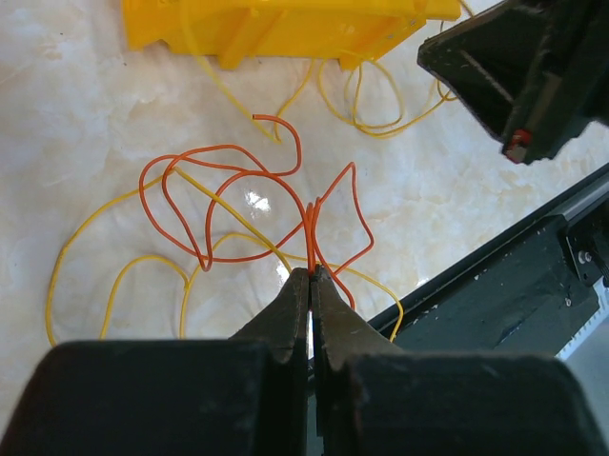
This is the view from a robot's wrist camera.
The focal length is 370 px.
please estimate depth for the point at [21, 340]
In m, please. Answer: 0.176 m.
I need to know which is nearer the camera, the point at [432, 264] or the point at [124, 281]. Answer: The point at [124, 281].
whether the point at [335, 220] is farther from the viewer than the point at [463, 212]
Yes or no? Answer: No.
